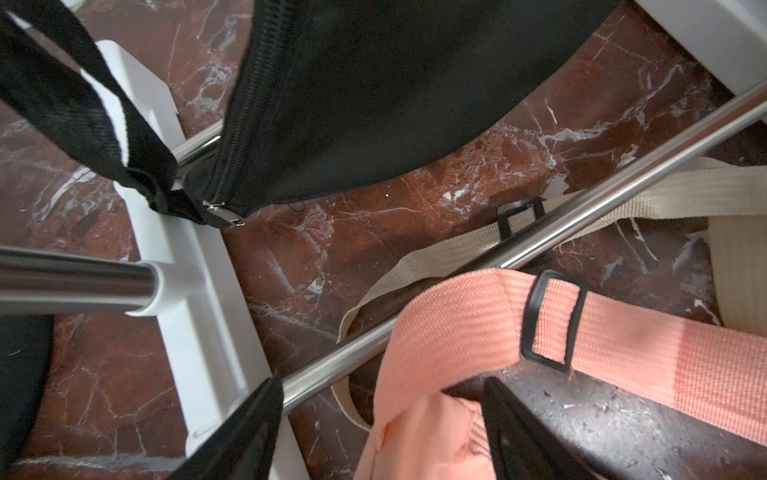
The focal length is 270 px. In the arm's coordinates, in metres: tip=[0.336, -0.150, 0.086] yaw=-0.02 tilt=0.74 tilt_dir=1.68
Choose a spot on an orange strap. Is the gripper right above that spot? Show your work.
Orange strap: at (693, 365)
Spot straight below the gripper: (384, 386)
Gap right in the image ≈ 0.148 m
Gap up in the image ≈ 0.002 m
Image right, in the arm's axes = (cos(yaw), sin(yaw)) = (cos(-0.02), sin(-0.02)) = (1.000, -0.020)
Image up, in the arm's axes = (-sin(yaw), cos(yaw)) = (0.020, 1.000)
Move = gap right × image right + gap up × image up = 0.148 × (1.000, -0.020) + 0.002 × (0.020, 1.000) = (0.148, -0.001) m
New position = tip + move = (0.336, -0.150) + (0.148, -0.001) = (0.484, -0.151) m
Length of the move = √(0.148² + (-0.001)²) = 0.148 m
Lined up (within 0.02 m)? 0.148 ≥ 0.02, so no
